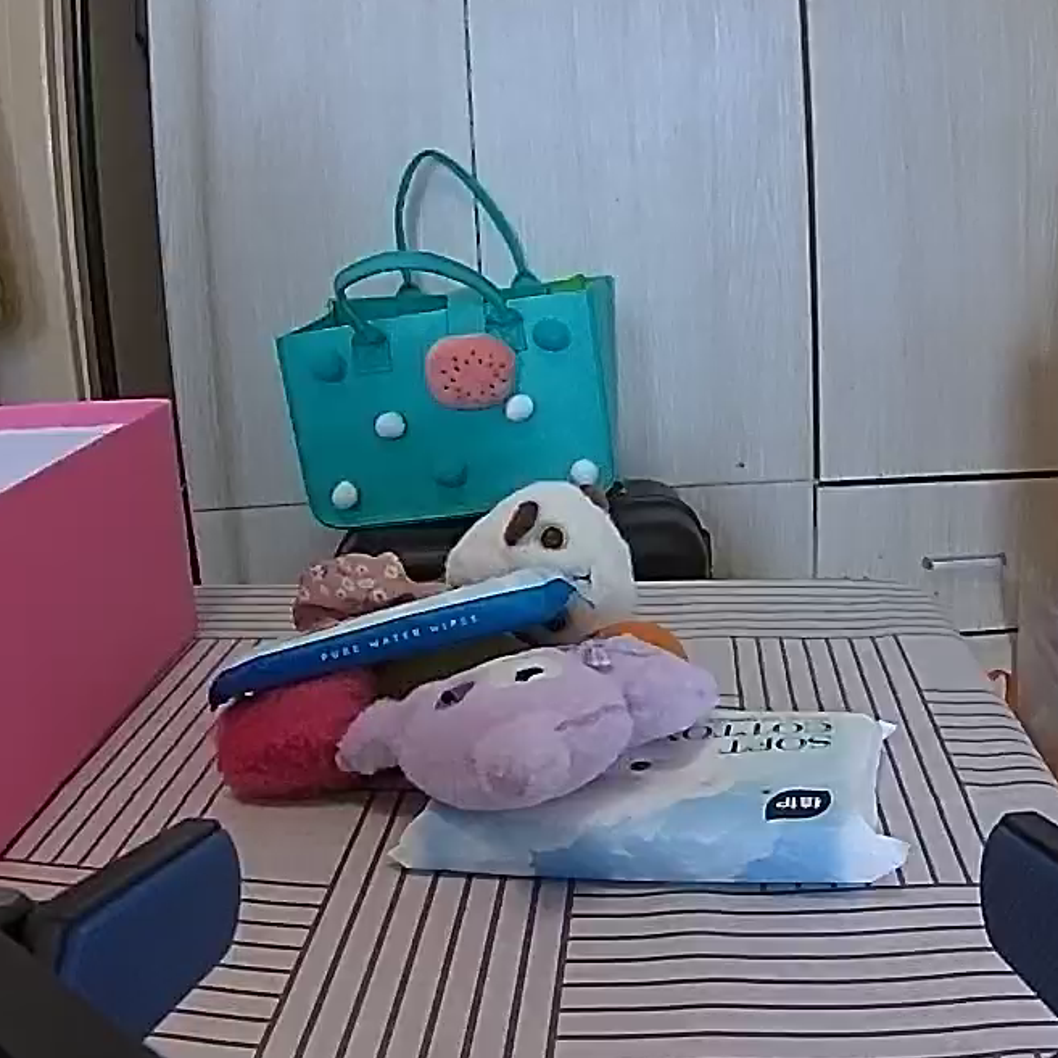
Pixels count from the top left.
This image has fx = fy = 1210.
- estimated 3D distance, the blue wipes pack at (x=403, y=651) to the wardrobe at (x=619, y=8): 990 millimetres
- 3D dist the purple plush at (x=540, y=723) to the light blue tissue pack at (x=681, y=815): 52 millimetres
